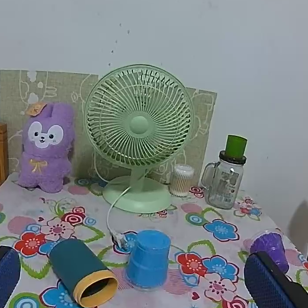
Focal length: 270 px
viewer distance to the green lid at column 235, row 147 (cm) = 63.8
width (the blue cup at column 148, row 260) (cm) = 6.0
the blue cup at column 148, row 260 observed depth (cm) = 38.2
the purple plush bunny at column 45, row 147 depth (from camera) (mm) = 629
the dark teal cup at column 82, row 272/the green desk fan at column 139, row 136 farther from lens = green desk fan
